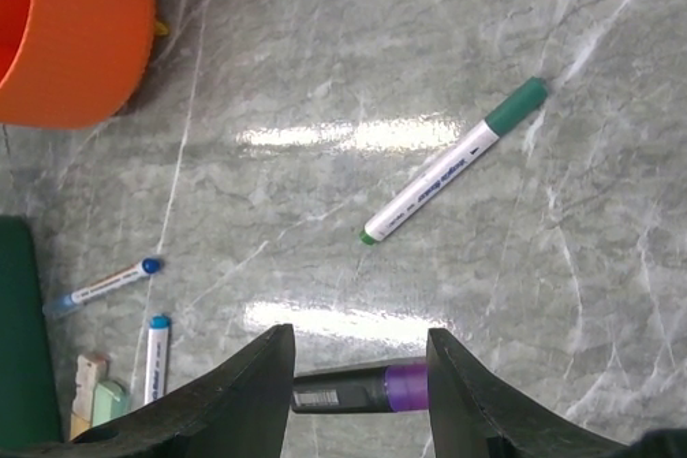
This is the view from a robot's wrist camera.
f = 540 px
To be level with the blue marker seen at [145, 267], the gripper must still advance 163 millimetres.
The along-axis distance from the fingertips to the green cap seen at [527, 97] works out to 148 millimetres.
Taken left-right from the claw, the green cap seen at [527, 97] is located 77 millimetres to the right.
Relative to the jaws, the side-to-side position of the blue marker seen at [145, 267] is 160 millimetres to the left.
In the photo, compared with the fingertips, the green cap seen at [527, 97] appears higher.
